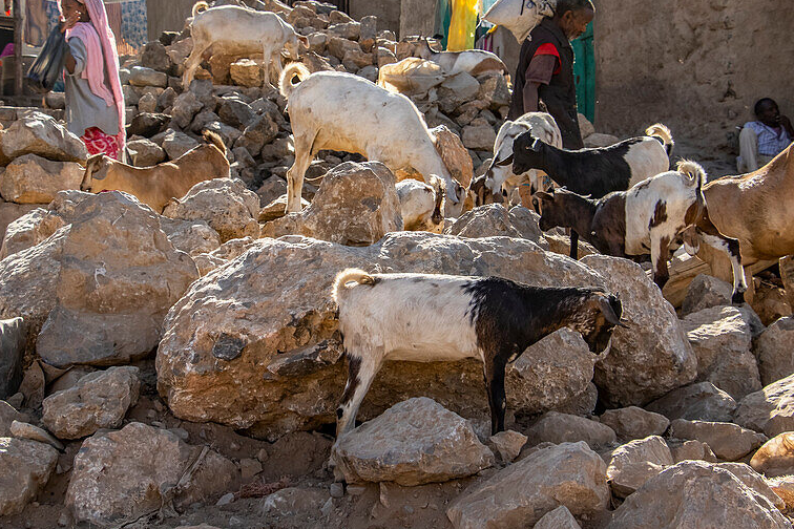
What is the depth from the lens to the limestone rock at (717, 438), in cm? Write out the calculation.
Edge pixels: (673, 420), (751, 451)
Real span parallel to the image plane ≈ 29.6 cm
Span in pixels = √((751 − 673)² + (451 − 420)²) = 84 px
Focal length ≈ 880 px
Depth = focal length × real span ÷ span in pixels = 880 × 29.6 ÷ 84 = 310.1 cm
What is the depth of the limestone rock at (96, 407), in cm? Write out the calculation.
Edge pixels: (42, 418), (139, 389)
Real span parallel to the image plane ≈ 36.0 cm
Span in pixels = √((139 − 42)² + (418 − 389)²) = 101 px
Depth = focal length × real span ÷ span in pixels = 880 × 36.0 ÷ 101 = 313.7 cm
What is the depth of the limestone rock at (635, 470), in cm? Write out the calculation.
Edge pixels: (608, 480), (665, 442)
Real span parallel to the image plane ≈ 21.3 cm
Span in pixels = √((665 − 608)² + (480 − 442)²) = 69 px
Depth = focal length × real span ÷ span in pixels = 880 × 21.3 ÷ 69 = 271.7 cm
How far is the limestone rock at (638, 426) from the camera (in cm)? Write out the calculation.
Edge pixels: (600, 416), (669, 424)
Real span parallel to the image plane ≈ 25.9 cm
Span in pixels = √((669 − 600)² + (424 − 416)²) = 69 px
Depth = focal length × real span ÷ span in pixels = 880 × 25.9 ÷ 69 = 330.3 cm
